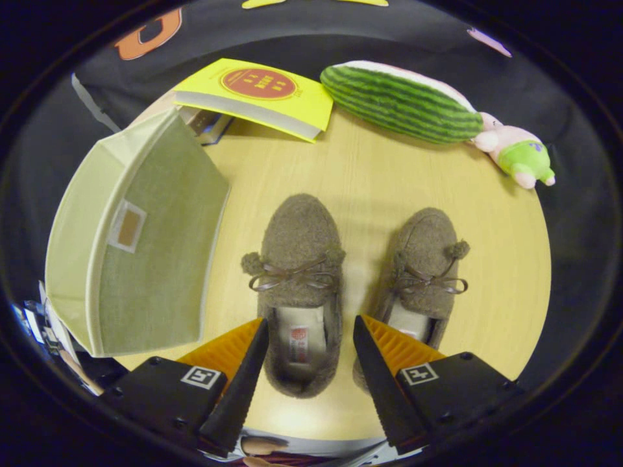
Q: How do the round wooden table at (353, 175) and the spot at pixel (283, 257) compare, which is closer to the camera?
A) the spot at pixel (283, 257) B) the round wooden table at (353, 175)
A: A) the spot at pixel (283, 257)
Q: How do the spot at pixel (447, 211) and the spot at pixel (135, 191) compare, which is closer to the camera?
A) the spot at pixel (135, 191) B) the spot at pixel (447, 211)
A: A) the spot at pixel (135, 191)
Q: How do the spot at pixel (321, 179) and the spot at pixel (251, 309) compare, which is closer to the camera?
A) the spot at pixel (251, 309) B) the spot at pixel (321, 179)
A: A) the spot at pixel (251, 309)
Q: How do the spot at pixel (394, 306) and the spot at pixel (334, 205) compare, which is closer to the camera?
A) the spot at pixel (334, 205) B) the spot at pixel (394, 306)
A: B) the spot at pixel (394, 306)
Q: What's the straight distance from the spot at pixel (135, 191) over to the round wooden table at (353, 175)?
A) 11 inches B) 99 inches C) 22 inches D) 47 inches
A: A) 11 inches
